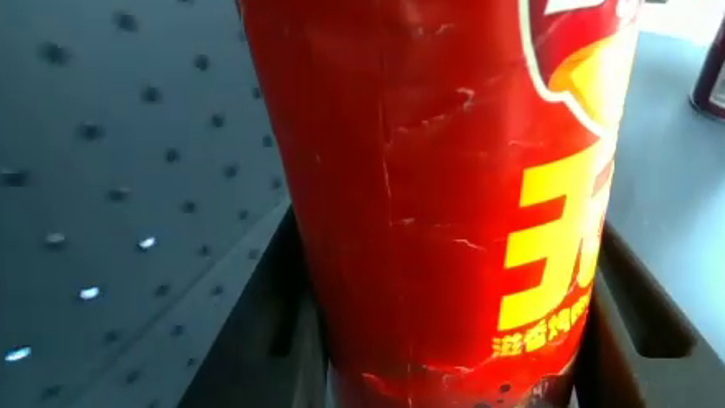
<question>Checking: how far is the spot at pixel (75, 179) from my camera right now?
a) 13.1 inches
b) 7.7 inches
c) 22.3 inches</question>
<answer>b</answer>
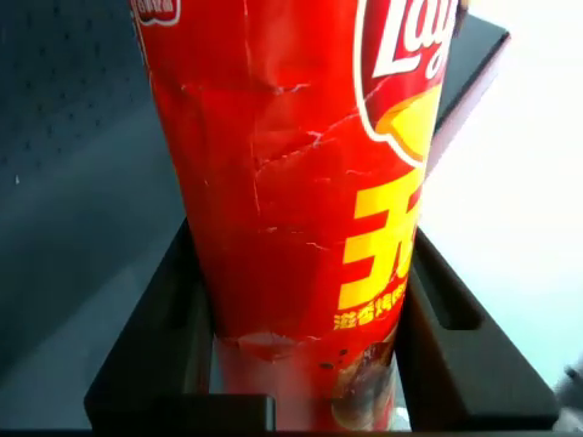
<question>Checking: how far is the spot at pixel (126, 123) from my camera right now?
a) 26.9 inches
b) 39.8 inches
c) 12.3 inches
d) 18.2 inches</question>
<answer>d</answer>
